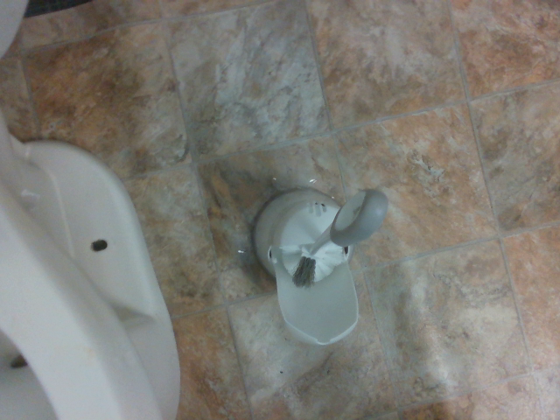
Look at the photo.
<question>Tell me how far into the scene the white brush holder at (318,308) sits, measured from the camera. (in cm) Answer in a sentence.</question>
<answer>I'd say 59.9 cm.</answer>
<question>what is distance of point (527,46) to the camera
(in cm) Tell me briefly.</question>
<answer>Roughly 74.7 cm.</answer>
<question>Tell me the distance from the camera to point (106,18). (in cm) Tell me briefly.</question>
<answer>Maybe 71.9 cm.</answer>
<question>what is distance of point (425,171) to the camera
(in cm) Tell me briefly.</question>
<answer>73.9 cm.</answer>
